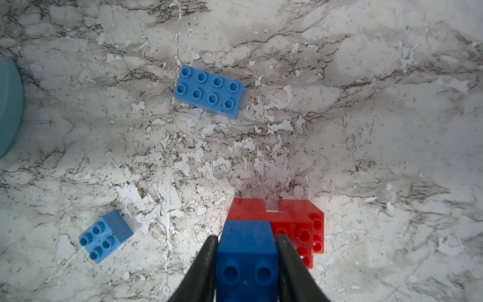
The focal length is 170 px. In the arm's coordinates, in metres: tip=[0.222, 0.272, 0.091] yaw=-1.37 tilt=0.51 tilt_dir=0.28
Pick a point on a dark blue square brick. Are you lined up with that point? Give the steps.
Dark blue square brick: pixel (247, 251)
Where the gripper would land: (243, 246)
Offset right in the image ≈ 0.003 m
Offset up in the image ≈ 0.008 m (as if seen from straight overhead; perspective puts the point's pixel below the landing spot)
Image right, in the arm's axes = (cos(yaw), sin(yaw)) = (cos(-1.37), sin(-1.37)) = (0.199, -0.980)
Image up, in the arm's axes = (-sin(yaw), cos(yaw)) = (0.980, 0.199)
Move = offset right · image right + offset up · image up = 0.003 · (0.199, -0.980) + 0.008 · (0.980, 0.199) = (0.008, -0.001) m
New position = tip + move = (0.222, 0.272) + (0.008, -0.001) = (0.230, 0.271) m
Distance to move = √(0.008² + (-0.001)²) = 0.008 m
Lined up (within 0.02 m)? 0.008 < 0.02, so yes
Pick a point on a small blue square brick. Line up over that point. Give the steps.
Small blue square brick: pixel (105, 236)
Where the gripper would land: (243, 246)
Offset right in the image ≈ -0.139 m
Offset up in the image ≈ -0.028 m (as if seen from straight overhead; perspective puts the point's pixel above the landing spot)
Image right, in the arm's axes = (cos(yaw), sin(yaw)) = (cos(-1.37), sin(-1.37)) = (0.199, -0.980)
Image up, in the arm's axes = (-sin(yaw), cos(yaw)) = (0.980, 0.199)
Move = offset right · image right + offset up · image up = -0.139 · (0.199, -0.980) + (-0.028) · (0.980, 0.199) = (-0.055, 0.131) m
New position = tip + move = (0.222, 0.272) + (-0.055, 0.131) = (0.167, 0.403) m
Distance to move = √((-0.055)² + 0.131²) = 0.142 m
Already lined up (within 0.02 m)? 0.142 ≥ 0.02, so no
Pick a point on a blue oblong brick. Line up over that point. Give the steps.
Blue oblong brick: pixel (209, 91)
Where the gripper would land: (243, 246)
Offset right in the image ≈ -0.037 m
Offset up in the image ≈ 0.106 m
Image right, in the arm's axes = (cos(yaw), sin(yaw)) = (cos(-1.37), sin(-1.37)) = (0.199, -0.980)
Image up, in the arm's axes = (-sin(yaw), cos(yaw)) = (0.980, 0.199)
Move = offset right · image right + offset up · image up = -0.037 · (0.199, -0.980) + 0.106 · (0.980, 0.199) = (0.097, 0.057) m
New position = tip + move = (0.222, 0.272) + (0.097, 0.057) = (0.319, 0.329) m
Distance to move = √(0.097² + 0.057²) = 0.113 m
Already lined up (within 0.02 m)? 0.113 ≥ 0.02, so no
